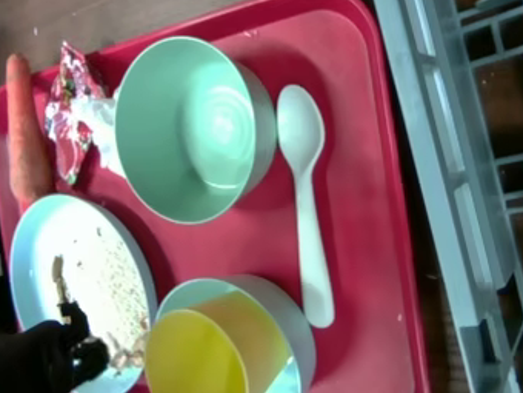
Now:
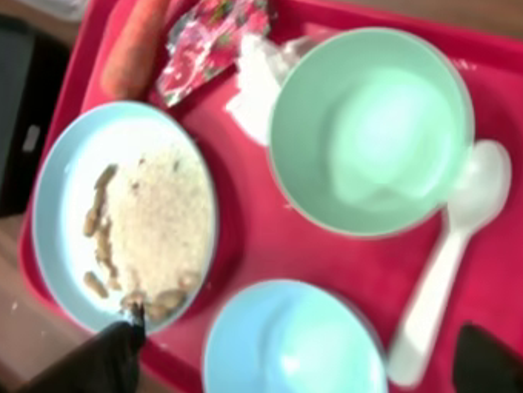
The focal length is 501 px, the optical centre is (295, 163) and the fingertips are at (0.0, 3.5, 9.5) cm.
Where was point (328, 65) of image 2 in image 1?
[137, 93]
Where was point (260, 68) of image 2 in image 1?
[99, 121]
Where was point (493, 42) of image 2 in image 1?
[248, 5]
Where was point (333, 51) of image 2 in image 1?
[132, 81]
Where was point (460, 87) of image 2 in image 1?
[230, 58]
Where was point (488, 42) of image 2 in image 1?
[245, 7]
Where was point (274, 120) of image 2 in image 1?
[121, 158]
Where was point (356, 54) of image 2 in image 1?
[153, 74]
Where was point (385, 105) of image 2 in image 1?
[210, 99]
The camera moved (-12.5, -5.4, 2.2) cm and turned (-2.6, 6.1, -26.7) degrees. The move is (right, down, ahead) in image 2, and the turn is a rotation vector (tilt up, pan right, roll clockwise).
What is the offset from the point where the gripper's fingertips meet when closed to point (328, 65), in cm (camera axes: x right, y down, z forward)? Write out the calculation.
Same point in image 1: (137, 93)
Lens distortion: small
Without the rotation = (137, 93) rotated by (2.6, -6.1, 26.7) degrees = (133, -12)
Disparity in x = 133 − 328 = -195 px
Pixels from centre = 133 − 295 = -162 px
Depth = (focal length × move right − pixels from centre × move ahead) / disparity = (501 × (-12.5) − (-162) × 2.2) / (-195) = (-6262.5 − (-356.4)) / (-195) = -5906.1 / (-195) = 30.3 cm
Right of the camera = (x − centre x) × depth / focal length = (328 − 295) × 30.3 / 501 = 2.0 cm
Down from the camera = (y − centre y) × depth / focal length = (65 − 163) × 30.3 / 501 = -5.9 cm
Offset = (right, down, depth) − fingertips = (2.0, -5.9, 30.3) − (0.0, 3.5, 9.5) = (2.0, -9.4, 20.8) cm
Would closing now pinch that exact spot? no
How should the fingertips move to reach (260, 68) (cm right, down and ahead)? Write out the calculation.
Same point in image 1: (99, 121)
Lens distortion: small
Without the rotation = (99, 121) rotated by (2.6, -6.1, 26.7) degrees = (83, -5)
Disparity in x = 83 − 260 = -177 px
Pixels from centre = 83 − 295 = -212 px
Depth = (focal length × move right − pixels from centre × move ahead) / disparity = (501 × (-12.5) − (-212) × 2.2) / (-177) = (-6262.5 − (-466.4)) / (-177) = -5796.1 / (-177) = 32.7 cm
Right of the camera = (x − centre x) × depth / focal length = (260 − 295) × 32.7 / 501 = -2.3 cm
Down from the camera = (y − centre y) × depth / focal length = (68 − 163) × 32.7 / 501 = -6.2 cm
Offset = (right, down, depth) − fingertips = (-2.3, -6.2, 32.7) − (0.0, 3.5, 9.5) = (-2.3, -9.7, 23.2) cm
Would closing now pinch that exact spot? no
